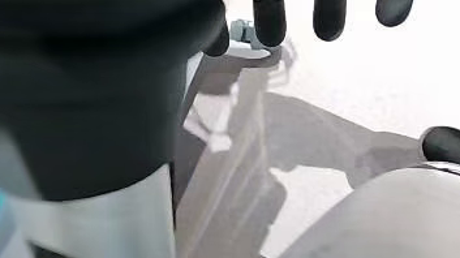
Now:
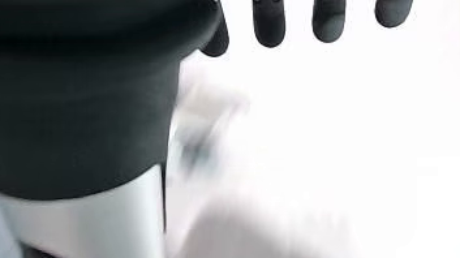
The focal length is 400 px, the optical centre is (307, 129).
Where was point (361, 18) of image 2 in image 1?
out of view
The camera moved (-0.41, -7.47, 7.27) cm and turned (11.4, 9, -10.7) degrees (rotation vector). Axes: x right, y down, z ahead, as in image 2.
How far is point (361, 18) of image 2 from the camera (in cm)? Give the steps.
Match in image 1: out of view, so can't triangulate
Depth ~ 64.4 cm
